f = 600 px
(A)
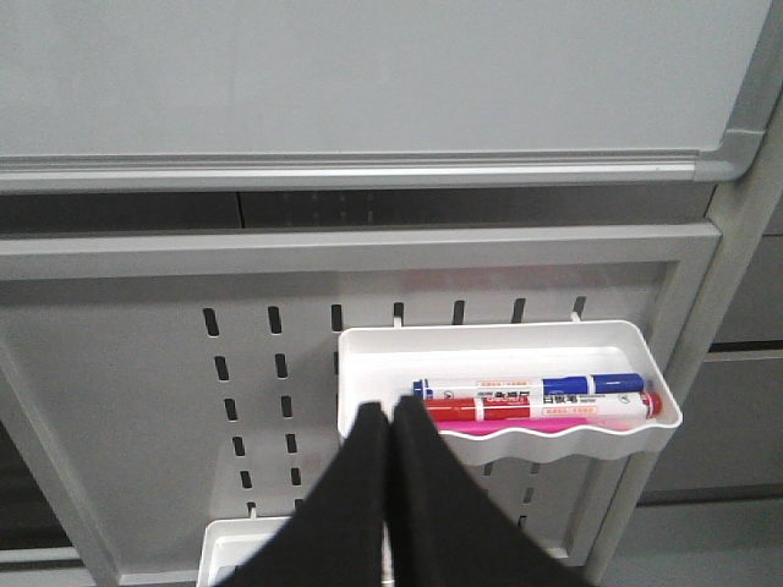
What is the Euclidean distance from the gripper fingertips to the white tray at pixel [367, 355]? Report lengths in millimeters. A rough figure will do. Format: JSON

{"result_mm": 269}

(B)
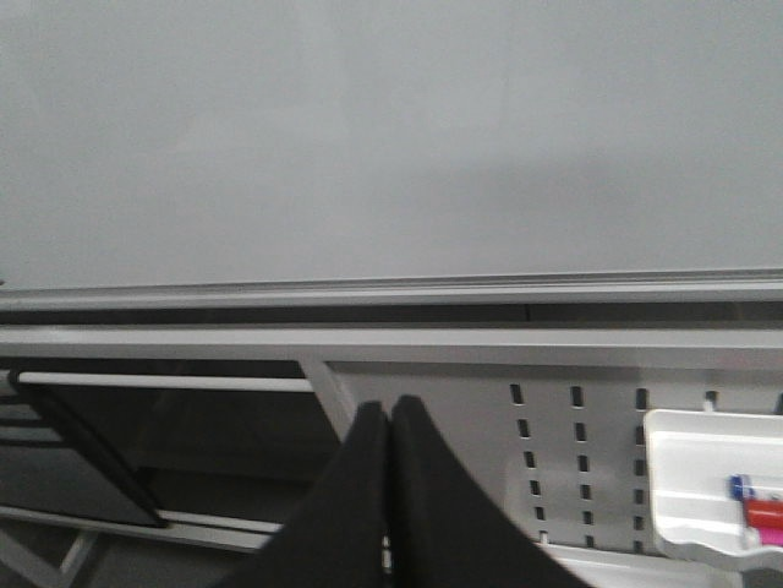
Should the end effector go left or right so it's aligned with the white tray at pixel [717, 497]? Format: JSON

{"result": "right"}

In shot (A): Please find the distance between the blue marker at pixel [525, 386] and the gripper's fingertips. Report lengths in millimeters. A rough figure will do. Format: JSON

{"result_mm": 265}

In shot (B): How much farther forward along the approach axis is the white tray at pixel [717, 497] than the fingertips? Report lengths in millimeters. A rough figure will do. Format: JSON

{"result_mm": 190}

